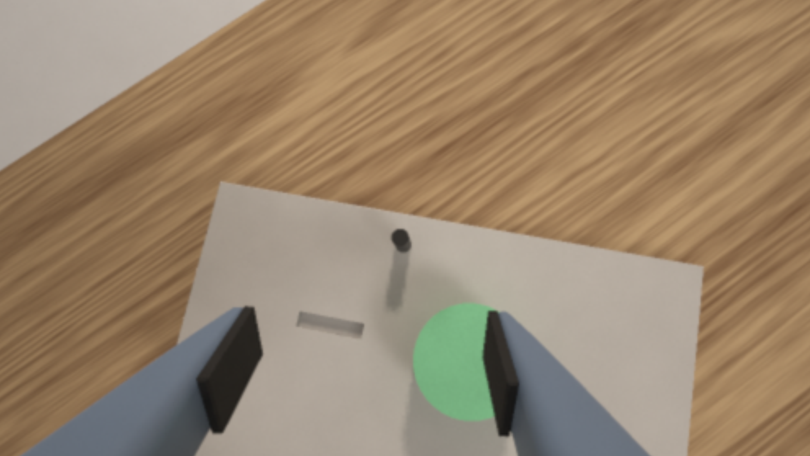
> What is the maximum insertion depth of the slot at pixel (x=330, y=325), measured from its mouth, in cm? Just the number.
0.3
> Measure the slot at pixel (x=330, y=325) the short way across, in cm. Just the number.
0.6
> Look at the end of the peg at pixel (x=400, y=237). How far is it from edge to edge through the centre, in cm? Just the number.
0.6
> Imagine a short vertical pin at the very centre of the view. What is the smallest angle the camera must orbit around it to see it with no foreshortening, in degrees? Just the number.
77
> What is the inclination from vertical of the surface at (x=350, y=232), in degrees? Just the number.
90
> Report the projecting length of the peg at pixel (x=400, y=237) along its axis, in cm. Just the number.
1.5
